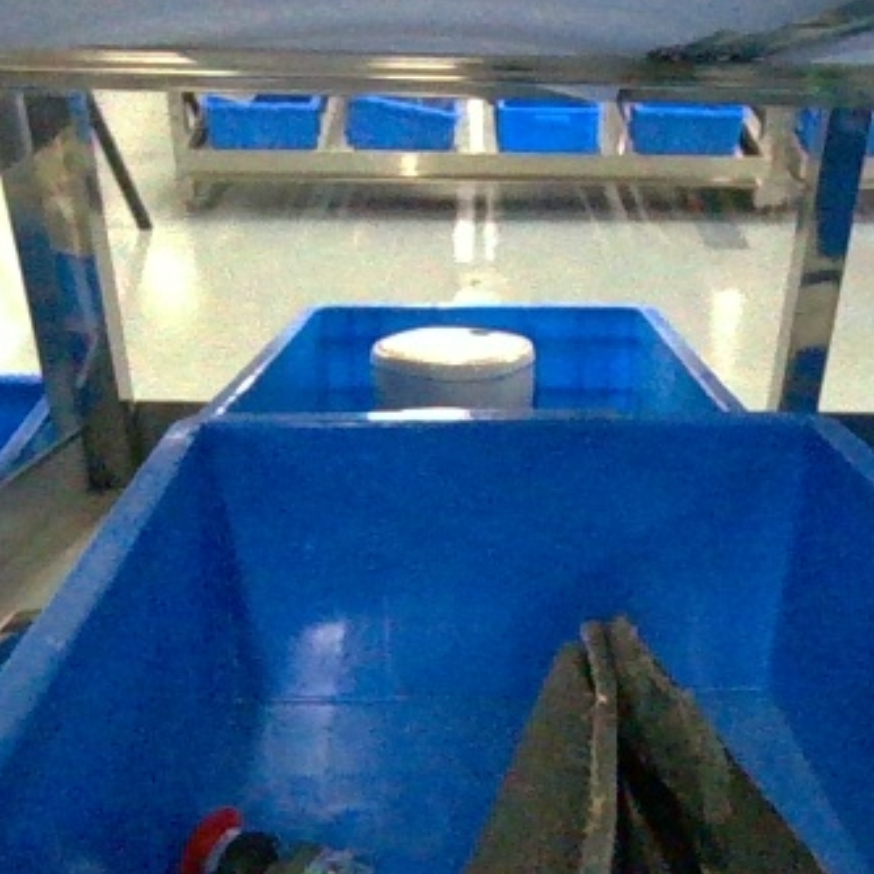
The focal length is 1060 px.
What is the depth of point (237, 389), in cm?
70.1
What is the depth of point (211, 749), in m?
0.533
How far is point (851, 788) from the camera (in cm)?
51.2
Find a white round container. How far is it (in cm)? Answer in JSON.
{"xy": [452, 363], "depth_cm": 89.4}
